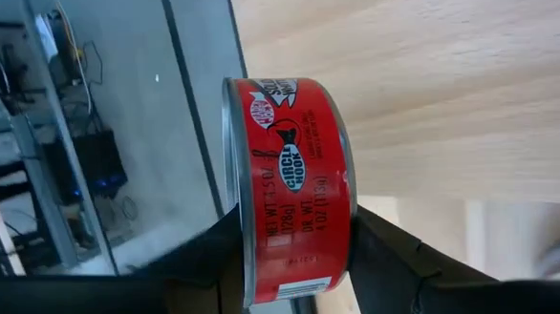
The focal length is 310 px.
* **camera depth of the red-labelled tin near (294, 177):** 0.09 meters
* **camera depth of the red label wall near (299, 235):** 0.09 meters
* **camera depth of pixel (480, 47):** 0.15 meters
